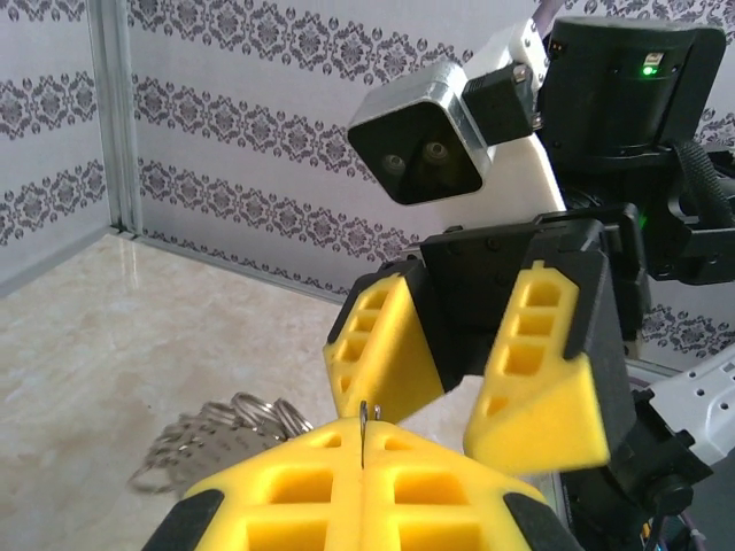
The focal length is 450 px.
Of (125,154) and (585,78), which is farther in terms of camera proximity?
(125,154)

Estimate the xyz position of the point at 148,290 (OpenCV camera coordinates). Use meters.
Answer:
(-0.299, 0.017, 0.637)

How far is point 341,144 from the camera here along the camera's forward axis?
66.2 cm

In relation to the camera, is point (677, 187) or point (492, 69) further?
point (677, 187)

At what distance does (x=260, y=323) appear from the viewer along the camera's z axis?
62.5 cm

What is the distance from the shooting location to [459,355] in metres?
0.206

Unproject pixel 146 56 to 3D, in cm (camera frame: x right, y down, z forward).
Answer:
(-31.6, -33.0, 66.3)

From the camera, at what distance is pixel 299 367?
56.9 cm

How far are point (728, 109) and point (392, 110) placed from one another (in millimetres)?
597

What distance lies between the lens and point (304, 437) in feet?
0.270

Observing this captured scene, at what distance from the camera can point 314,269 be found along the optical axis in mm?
781

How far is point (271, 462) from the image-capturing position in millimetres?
73

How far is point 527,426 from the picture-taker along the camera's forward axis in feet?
0.380

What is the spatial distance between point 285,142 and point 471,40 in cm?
29.4

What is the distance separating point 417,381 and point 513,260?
60mm

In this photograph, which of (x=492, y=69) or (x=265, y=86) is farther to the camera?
(x=265, y=86)

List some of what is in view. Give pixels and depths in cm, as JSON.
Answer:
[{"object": "green light", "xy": [651, 69], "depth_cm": 18.4}]

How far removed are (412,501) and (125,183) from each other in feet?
2.696
